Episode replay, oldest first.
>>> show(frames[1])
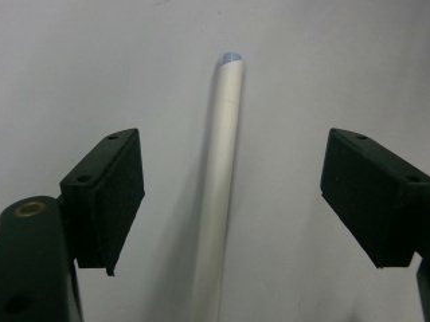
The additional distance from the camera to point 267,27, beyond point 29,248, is 0.118 meters.
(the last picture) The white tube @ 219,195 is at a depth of 0.148 meters.
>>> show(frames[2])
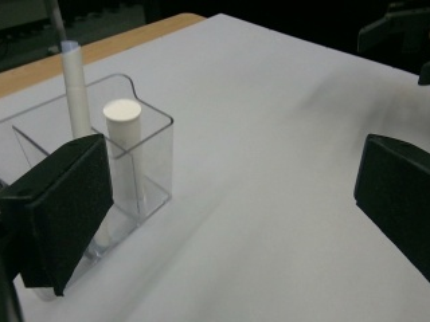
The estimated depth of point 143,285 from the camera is 0.212 meters.
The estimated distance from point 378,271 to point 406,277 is 0.023 meters.
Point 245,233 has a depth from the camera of 0.252 meters.
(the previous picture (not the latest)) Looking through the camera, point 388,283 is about 0.155 meters away.
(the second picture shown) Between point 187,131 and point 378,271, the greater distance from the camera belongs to point 187,131.
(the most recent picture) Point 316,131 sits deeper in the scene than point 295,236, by 0.114 meters.
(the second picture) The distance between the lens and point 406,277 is 0.236 meters.
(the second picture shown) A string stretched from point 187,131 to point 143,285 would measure 0.183 meters.
